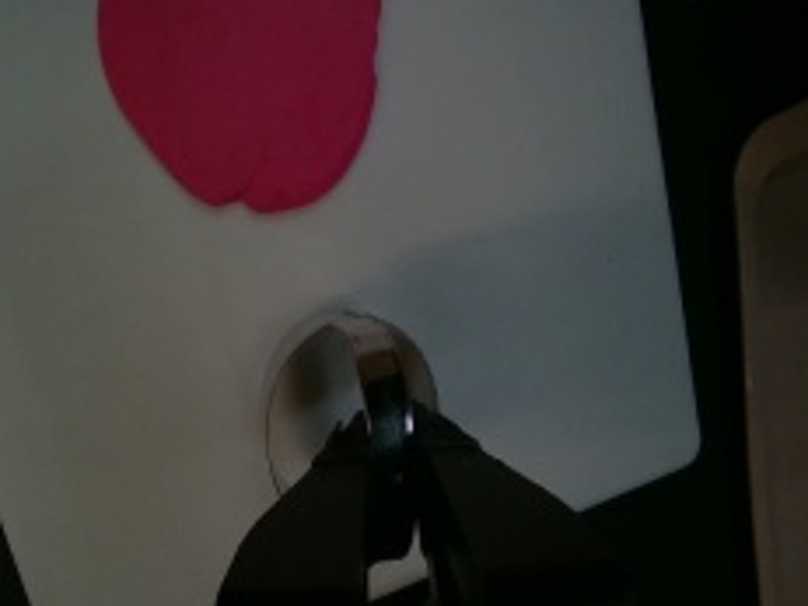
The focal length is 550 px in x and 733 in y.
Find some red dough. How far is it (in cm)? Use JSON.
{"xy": [243, 57], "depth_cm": 19.4}
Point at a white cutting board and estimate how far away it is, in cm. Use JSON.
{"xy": [106, 334], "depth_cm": 19.9}
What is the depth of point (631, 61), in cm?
20.4
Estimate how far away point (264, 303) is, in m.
0.205
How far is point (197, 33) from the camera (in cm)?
19.1
